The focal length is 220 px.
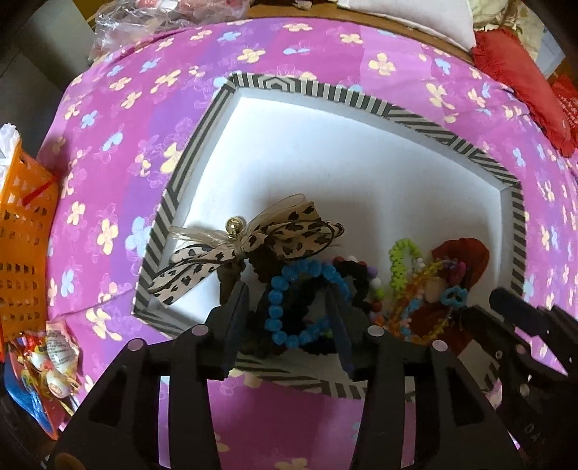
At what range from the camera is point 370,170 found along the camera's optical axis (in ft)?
0.582

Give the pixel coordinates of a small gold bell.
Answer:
[234,226]

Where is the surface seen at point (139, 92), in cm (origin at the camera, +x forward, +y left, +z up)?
(22.4, 21.8, 21.5)

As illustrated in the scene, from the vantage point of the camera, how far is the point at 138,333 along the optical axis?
0.540 feet

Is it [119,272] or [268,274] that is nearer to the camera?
[268,274]

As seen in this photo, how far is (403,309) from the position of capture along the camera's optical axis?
5.53 inches

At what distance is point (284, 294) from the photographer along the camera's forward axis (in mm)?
139

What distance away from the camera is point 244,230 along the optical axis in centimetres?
16.0

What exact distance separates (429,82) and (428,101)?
4.5 cm

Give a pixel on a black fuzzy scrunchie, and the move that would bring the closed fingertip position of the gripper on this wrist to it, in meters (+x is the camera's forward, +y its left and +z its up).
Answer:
[356, 277], offset (0.018, -0.049, 0.007)

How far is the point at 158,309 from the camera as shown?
15.8cm

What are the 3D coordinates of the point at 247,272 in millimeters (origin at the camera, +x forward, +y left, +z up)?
(167, 30, -27)

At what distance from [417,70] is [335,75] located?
13.5 centimetres

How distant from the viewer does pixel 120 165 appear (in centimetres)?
19.9

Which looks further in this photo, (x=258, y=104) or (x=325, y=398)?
(x=258, y=104)

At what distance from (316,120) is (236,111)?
79 mm

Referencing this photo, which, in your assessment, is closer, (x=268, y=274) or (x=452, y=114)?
(x=268, y=274)

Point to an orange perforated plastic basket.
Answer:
[25,250]

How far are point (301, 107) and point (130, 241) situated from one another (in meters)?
0.213

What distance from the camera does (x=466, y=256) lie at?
13.6 centimetres
